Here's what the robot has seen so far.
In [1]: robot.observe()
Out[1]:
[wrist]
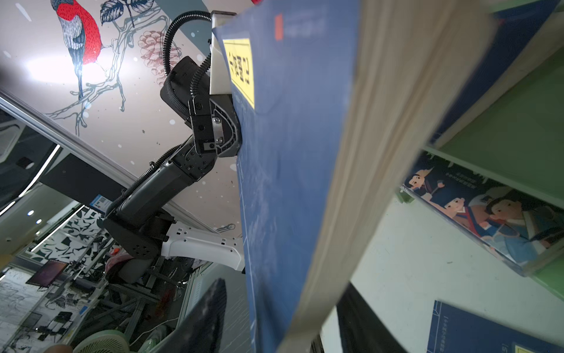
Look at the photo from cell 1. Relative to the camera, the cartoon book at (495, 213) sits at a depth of twenty-two centimetres.
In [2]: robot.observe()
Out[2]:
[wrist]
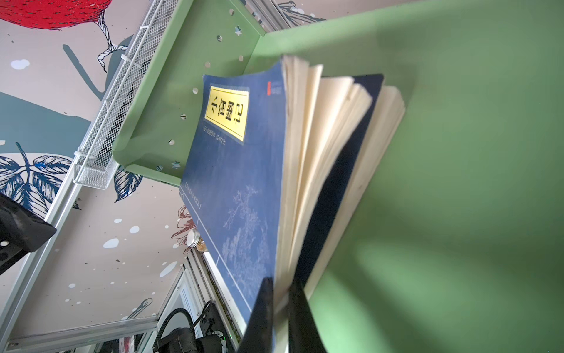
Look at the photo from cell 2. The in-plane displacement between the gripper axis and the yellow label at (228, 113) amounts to four centimetres to the left and six centimetres up.
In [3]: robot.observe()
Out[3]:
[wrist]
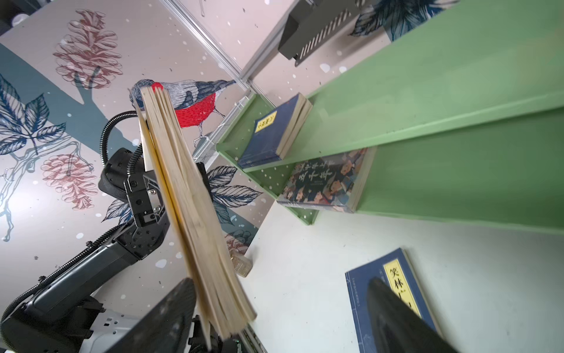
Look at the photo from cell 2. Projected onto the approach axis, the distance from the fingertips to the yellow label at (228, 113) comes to eleven centimetres.
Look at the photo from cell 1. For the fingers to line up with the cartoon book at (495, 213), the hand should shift twenty-four centimetres to the right.
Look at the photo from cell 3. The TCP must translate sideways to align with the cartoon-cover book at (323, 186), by ten centimetres to the right.
